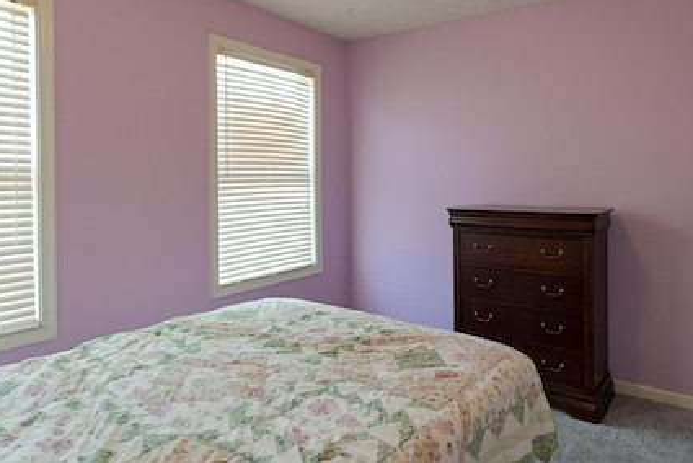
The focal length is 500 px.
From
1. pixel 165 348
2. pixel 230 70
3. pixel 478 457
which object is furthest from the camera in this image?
pixel 230 70

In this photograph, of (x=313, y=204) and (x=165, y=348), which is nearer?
(x=165, y=348)

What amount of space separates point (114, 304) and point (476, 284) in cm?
209

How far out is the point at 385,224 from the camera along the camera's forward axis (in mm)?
4113

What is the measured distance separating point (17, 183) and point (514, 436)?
2.42 metres

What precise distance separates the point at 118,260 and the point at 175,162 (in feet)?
2.17

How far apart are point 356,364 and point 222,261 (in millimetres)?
1944

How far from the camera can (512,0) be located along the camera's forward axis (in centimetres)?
322

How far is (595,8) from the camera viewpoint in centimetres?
301

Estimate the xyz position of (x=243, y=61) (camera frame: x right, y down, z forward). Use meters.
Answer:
(-0.68, -1.15, 3.47)

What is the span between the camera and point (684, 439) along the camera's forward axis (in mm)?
2443

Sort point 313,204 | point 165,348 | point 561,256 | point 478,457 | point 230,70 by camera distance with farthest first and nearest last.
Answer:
point 313,204 → point 230,70 → point 561,256 → point 165,348 → point 478,457

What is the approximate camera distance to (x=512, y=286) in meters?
2.93

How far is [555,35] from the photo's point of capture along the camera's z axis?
3.18 meters

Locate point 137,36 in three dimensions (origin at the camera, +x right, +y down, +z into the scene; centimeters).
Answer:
(-113, -106, 284)

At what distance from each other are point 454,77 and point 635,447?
8.68 ft

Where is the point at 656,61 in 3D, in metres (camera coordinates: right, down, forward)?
(1.83, -1.00, 2.83)

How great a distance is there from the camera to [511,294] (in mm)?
2944

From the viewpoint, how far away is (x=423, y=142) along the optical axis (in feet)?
12.6

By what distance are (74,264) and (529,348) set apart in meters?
2.53

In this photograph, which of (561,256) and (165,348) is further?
(561,256)

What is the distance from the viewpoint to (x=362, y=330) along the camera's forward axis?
2.01 meters

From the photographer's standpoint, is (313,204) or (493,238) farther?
(313,204)
